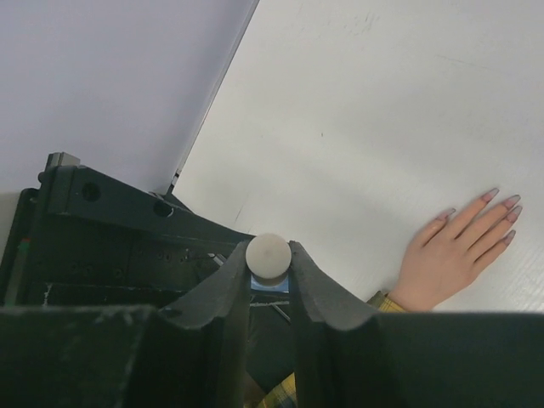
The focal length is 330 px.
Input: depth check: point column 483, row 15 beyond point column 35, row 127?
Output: No.
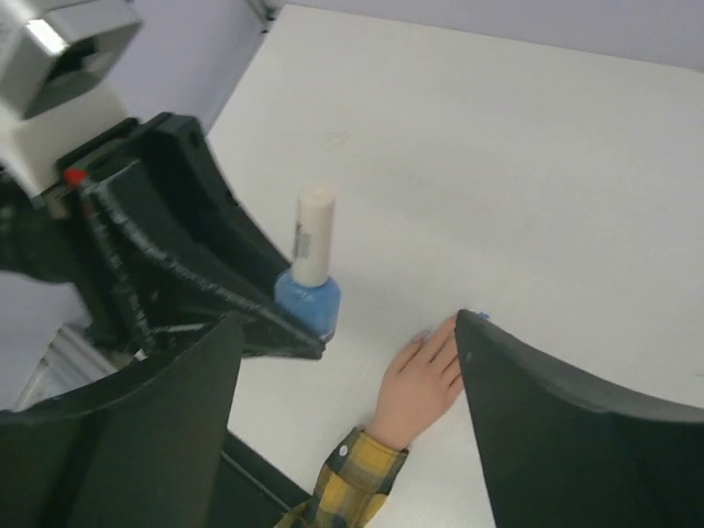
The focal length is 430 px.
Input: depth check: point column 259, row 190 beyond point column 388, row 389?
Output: Yes.
